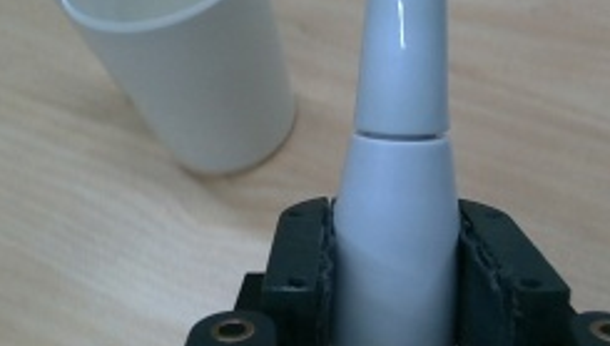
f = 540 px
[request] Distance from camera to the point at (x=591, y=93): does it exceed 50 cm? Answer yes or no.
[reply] no
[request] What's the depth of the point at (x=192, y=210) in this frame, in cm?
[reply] 26.2 cm
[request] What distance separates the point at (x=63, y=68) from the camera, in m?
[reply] 0.338 m
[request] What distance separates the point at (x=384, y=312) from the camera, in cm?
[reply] 8.7 cm
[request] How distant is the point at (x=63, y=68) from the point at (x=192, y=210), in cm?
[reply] 14.3 cm
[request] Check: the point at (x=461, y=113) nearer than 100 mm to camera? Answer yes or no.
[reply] no
